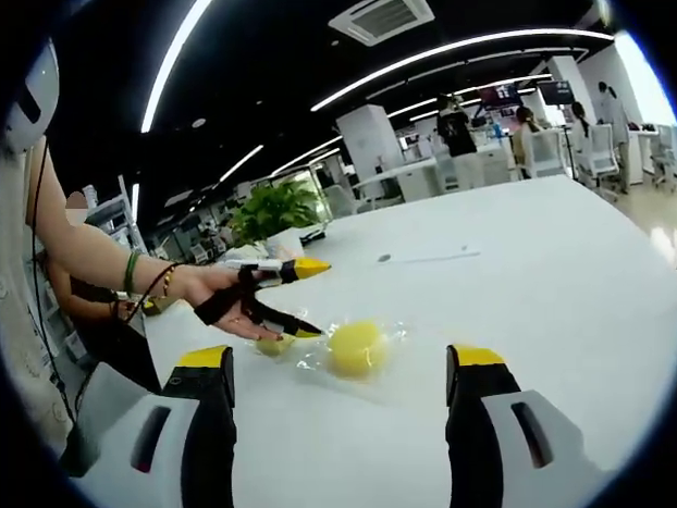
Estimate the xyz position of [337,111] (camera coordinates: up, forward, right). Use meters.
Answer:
(3.624, 5.045, -0.019)

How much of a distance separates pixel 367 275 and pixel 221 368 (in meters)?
0.476

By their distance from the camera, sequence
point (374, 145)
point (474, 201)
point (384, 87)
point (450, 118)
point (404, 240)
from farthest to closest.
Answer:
point (374, 145), point (384, 87), point (450, 118), point (474, 201), point (404, 240)

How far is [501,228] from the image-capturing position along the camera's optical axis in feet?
1.518

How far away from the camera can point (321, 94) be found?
3537 millimetres

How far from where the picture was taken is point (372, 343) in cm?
27.6

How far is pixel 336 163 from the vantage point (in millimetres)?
5544

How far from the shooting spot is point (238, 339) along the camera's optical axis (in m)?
0.476

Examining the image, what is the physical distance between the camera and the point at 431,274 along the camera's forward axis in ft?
1.423

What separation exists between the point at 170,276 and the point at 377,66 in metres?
4.315

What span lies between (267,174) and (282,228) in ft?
18.213

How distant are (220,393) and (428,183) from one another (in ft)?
10.889

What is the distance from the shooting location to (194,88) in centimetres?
180.5

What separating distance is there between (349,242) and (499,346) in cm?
67.9

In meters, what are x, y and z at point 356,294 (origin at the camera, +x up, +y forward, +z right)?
(-0.086, 0.485, 0.038)

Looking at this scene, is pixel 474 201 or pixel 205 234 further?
pixel 205 234

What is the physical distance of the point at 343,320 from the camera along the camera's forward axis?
1.356 ft

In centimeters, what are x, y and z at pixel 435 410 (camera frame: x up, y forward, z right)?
(-16.5, 18.3, 10.1)

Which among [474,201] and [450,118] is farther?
[450,118]

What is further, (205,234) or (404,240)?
(205,234)

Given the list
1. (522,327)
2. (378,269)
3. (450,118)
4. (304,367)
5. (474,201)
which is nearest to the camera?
(522,327)

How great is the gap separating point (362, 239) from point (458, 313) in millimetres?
542

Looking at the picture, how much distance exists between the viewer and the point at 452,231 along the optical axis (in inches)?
22.82
